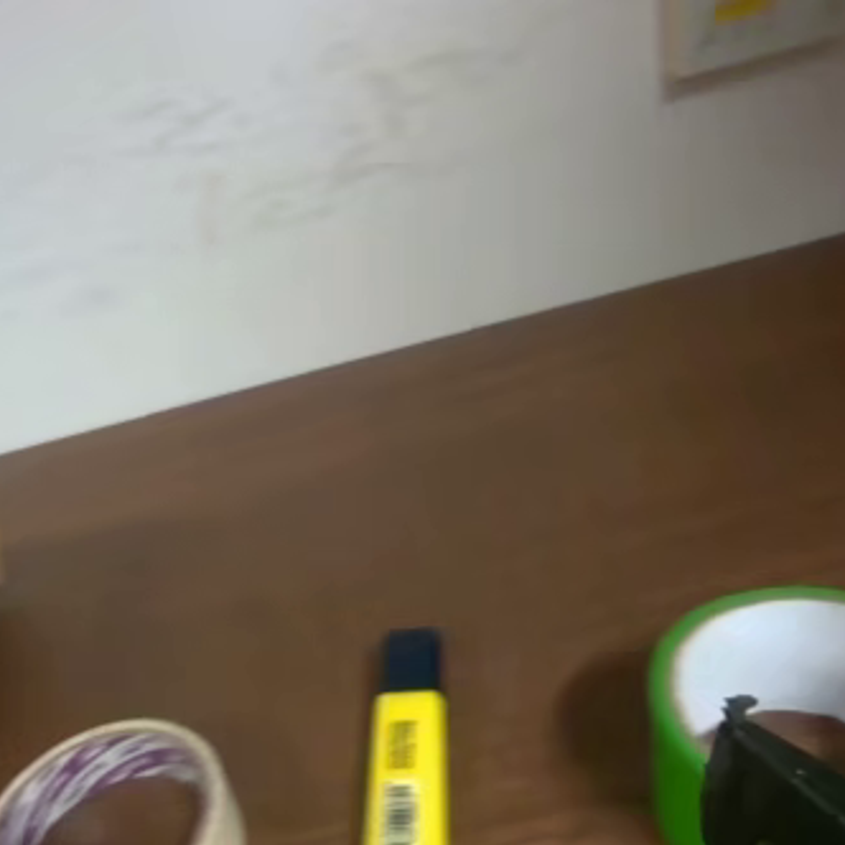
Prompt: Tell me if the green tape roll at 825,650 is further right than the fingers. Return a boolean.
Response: true

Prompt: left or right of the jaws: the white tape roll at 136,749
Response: left

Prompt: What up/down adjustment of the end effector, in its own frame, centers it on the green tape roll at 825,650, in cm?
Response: down: 9.1 centimeters

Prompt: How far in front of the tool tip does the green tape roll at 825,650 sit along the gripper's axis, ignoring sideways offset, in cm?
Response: 13.8 centimeters

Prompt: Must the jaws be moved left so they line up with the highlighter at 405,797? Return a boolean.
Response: false

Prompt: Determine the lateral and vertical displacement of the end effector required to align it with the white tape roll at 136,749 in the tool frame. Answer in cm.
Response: left: 6.4 centimeters, then down: 16.1 centimeters

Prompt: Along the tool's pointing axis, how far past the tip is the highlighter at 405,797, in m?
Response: 0.125 meters

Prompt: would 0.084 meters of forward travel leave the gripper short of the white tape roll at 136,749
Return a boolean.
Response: true

